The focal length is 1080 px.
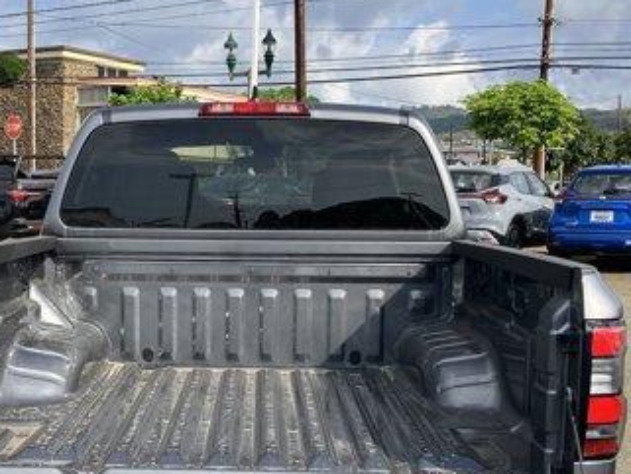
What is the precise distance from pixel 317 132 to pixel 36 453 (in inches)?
83.5

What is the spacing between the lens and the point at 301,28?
2523 cm

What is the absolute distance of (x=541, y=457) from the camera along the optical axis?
3224 mm

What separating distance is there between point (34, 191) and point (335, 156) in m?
13.7

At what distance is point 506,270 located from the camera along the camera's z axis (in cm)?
383

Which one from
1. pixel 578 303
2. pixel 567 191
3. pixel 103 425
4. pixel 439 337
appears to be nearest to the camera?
pixel 578 303

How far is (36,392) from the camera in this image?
12.6 feet

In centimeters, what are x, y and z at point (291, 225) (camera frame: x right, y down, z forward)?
(-11, -5, 484)

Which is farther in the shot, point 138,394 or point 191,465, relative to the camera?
point 138,394

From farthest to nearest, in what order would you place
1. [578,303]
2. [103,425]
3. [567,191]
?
1. [567,191]
2. [103,425]
3. [578,303]

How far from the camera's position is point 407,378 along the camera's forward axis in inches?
175

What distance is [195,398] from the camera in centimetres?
408

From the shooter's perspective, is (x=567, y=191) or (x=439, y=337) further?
(x=567, y=191)

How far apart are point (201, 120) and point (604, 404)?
7.82ft

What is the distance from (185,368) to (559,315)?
6.31 feet

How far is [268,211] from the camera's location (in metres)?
4.88

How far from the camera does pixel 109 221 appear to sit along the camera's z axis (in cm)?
479

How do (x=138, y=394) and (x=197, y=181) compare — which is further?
(x=197, y=181)

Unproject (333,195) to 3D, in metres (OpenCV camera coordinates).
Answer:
(0.08, -0.18, 4.87)

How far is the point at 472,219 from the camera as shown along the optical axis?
18509mm

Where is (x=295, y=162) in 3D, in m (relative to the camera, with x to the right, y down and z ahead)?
(-0.09, -0.33, 4.90)

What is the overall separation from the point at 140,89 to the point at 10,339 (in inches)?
2171

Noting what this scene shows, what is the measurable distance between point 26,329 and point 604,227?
14.0 m
